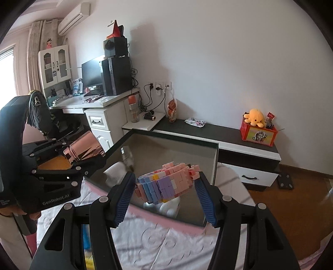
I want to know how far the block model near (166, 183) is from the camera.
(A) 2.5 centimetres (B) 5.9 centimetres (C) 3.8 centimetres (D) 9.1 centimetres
D
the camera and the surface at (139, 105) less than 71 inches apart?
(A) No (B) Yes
B
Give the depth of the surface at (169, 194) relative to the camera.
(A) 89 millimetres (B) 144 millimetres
A
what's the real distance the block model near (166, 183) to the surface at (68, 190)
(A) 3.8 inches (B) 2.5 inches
A
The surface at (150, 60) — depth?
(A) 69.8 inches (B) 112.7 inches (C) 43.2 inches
C
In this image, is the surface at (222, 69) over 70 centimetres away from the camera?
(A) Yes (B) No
A
